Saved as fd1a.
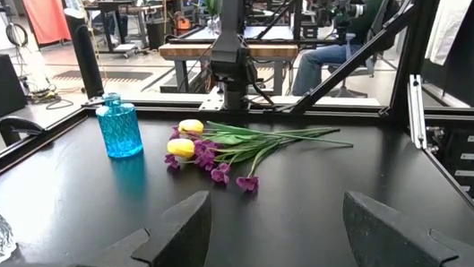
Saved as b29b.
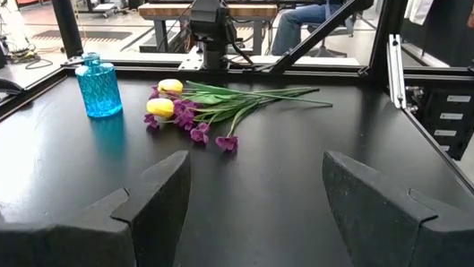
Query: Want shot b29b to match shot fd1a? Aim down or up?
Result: Up.
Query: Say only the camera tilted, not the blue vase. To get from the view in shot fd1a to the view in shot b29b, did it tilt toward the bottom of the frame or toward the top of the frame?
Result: Toward the bottom of the frame.
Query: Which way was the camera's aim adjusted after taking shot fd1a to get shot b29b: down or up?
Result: Down.
